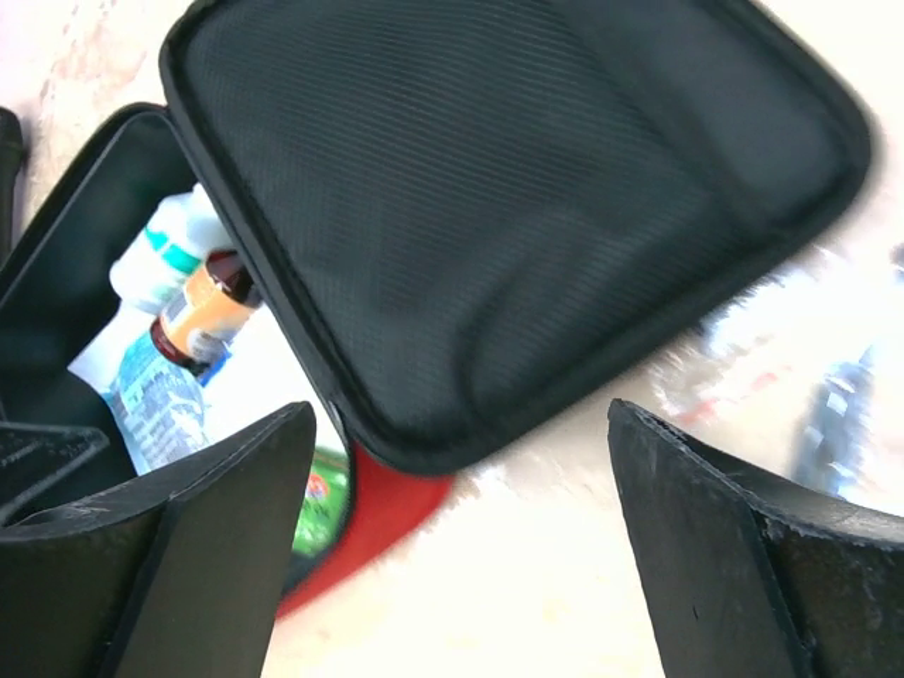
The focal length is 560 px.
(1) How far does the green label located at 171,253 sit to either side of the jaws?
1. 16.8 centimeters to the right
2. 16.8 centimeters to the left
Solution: 2. 16.8 centimeters to the left
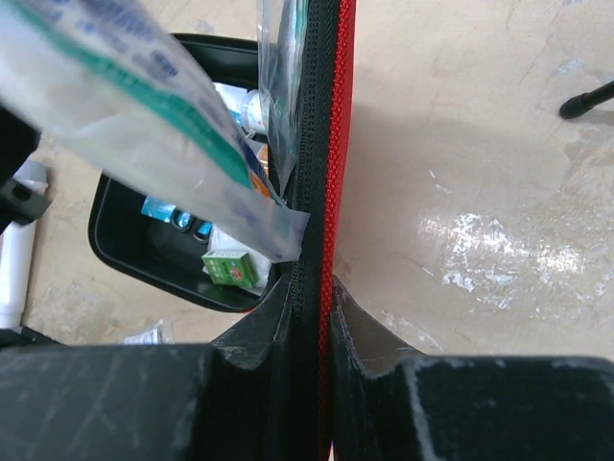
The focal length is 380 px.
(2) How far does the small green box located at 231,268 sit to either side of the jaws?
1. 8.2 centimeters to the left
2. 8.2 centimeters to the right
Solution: 1. 8.2 centimeters to the left
